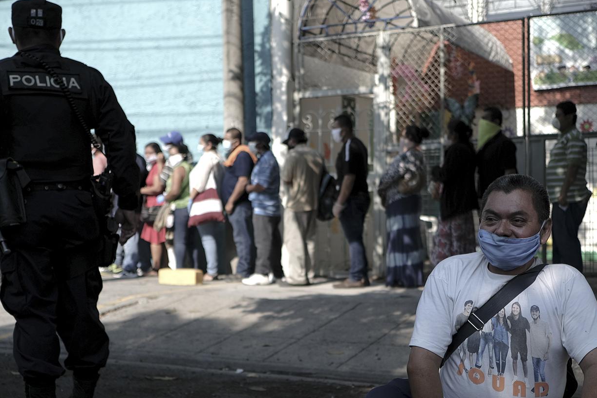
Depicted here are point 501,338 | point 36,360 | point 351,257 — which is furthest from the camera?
point 351,257

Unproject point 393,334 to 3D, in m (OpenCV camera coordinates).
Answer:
(0.75, 1.07, 7.62)

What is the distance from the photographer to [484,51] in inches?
510

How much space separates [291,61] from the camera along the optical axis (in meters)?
11.9

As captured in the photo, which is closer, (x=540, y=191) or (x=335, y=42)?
(x=540, y=191)

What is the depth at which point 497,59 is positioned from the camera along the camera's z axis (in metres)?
13.5

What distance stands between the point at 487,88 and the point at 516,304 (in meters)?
10.5

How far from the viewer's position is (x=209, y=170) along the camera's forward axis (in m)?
11.3

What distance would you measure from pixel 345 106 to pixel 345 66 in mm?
987

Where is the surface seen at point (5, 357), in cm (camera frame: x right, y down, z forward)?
(-218, 118, 732)

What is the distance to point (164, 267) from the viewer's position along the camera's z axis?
12.2 m

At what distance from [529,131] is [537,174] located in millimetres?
551

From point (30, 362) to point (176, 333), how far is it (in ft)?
12.1

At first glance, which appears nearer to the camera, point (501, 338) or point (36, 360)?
point (501, 338)

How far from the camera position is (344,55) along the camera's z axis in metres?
12.4

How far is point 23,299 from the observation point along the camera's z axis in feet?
15.1

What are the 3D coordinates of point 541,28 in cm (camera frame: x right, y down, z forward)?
(364, -256, 1453)

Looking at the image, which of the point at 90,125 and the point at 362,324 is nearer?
the point at 90,125

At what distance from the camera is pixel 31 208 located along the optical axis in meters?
4.63

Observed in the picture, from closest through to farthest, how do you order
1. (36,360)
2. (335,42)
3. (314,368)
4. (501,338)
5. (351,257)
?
(501,338) < (36,360) < (314,368) < (351,257) < (335,42)

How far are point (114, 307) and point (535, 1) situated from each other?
8.82m

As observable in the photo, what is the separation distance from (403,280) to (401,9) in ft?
13.7

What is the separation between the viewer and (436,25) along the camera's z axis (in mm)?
11073
